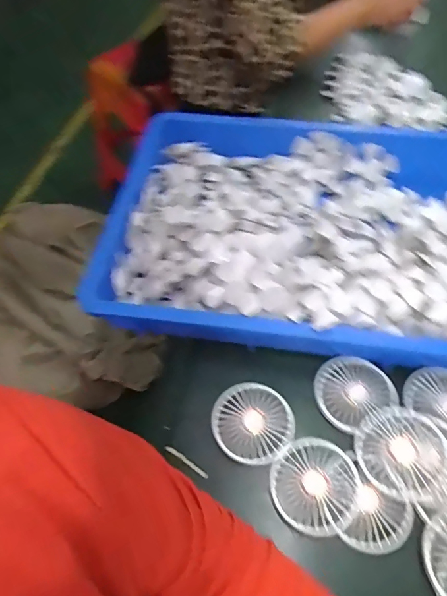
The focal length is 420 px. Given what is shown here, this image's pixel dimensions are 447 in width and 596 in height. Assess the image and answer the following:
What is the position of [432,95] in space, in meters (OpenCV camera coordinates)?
(0.404, -0.393, 0.816)

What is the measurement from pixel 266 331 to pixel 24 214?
110.4cm

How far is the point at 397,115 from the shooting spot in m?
0.748

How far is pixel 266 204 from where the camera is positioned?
2.085 feet

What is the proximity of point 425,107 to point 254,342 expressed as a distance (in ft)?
1.900

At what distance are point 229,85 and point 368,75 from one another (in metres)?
0.307

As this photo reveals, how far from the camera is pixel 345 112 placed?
788 millimetres

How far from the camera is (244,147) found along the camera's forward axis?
69.3 cm

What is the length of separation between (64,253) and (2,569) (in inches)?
45.13

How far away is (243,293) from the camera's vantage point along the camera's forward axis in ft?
1.554

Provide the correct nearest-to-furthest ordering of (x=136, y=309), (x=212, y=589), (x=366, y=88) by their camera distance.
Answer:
(x=212, y=589) < (x=136, y=309) < (x=366, y=88)

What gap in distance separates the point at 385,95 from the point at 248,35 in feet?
0.948

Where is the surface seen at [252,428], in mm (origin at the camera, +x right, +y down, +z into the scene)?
(33, 146, 473)

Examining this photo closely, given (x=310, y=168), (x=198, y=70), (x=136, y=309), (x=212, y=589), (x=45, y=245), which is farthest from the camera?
(x=45, y=245)

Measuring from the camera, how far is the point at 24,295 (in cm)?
112.2

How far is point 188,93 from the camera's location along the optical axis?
101.9 cm

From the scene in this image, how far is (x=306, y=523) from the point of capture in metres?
0.412

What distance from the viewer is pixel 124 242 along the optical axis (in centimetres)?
57.9

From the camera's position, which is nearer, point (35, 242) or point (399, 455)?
point (399, 455)

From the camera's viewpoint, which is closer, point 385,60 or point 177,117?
point 177,117

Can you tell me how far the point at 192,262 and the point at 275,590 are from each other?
331 mm

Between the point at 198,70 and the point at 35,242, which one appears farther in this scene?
the point at 35,242

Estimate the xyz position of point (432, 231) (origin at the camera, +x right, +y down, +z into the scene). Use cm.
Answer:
(25.6, -8.2, 51.5)
